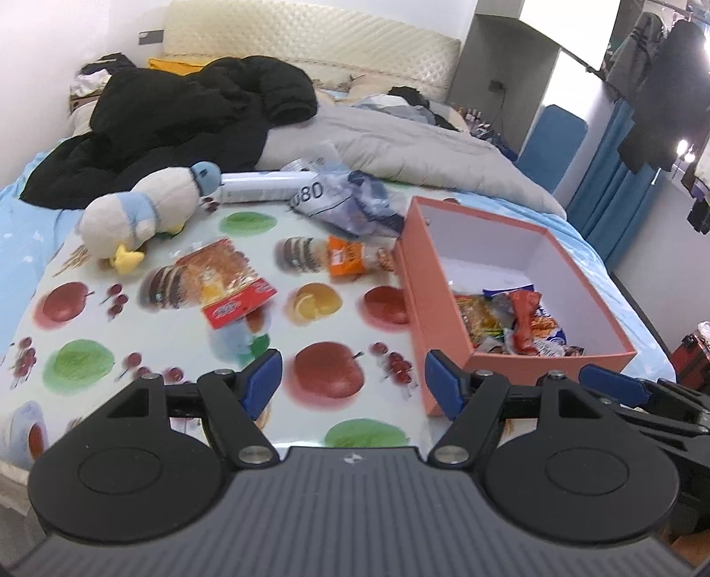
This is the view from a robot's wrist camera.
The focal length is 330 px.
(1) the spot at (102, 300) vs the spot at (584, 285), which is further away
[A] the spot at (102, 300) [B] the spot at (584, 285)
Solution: B
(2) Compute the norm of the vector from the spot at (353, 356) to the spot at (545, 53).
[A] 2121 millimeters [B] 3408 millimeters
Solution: A
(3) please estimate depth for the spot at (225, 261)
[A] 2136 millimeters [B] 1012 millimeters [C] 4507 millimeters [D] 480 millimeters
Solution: D
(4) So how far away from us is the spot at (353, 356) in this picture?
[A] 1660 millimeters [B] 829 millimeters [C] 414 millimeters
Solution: C
